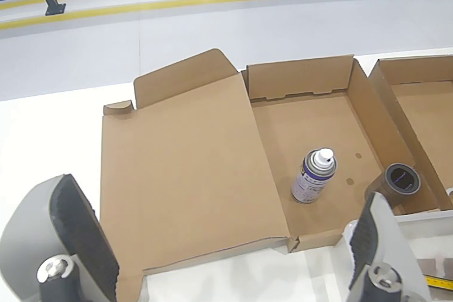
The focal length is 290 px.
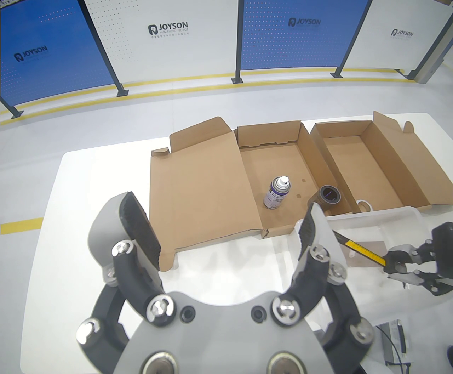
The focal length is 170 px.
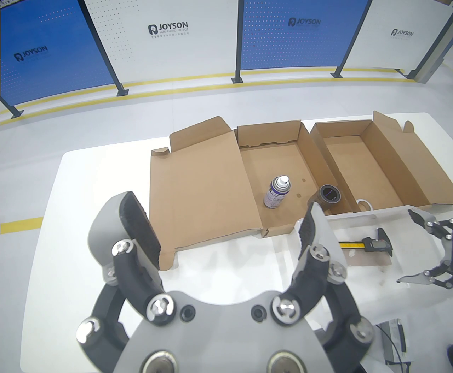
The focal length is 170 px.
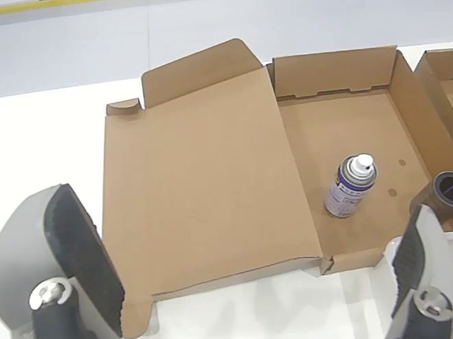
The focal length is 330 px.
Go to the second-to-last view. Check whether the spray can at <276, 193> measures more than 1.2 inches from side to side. yes
